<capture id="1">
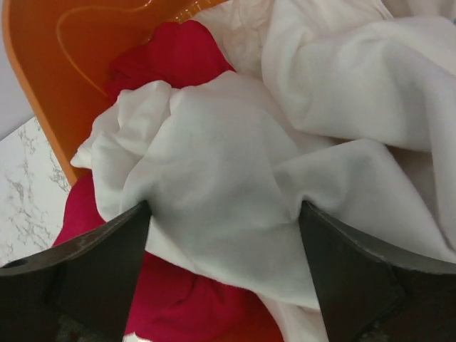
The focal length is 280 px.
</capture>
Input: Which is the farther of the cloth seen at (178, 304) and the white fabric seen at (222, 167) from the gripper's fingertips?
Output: cloth
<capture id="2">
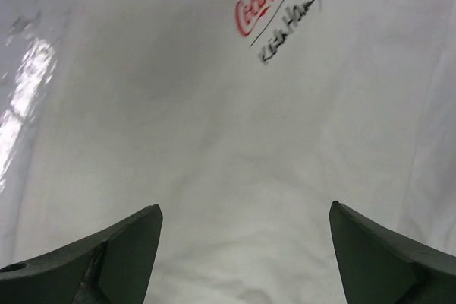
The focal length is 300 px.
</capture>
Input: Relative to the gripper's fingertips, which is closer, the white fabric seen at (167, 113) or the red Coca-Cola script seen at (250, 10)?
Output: white fabric
